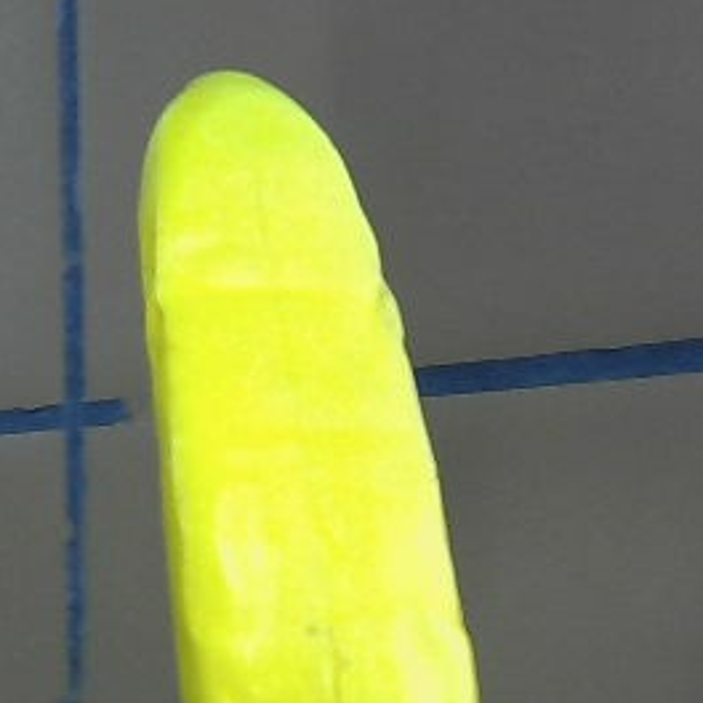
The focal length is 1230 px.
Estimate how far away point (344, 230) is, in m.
0.148
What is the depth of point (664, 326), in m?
0.367
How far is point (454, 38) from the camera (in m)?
0.407
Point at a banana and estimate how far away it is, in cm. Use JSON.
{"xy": [320, 635], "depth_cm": 12.2}
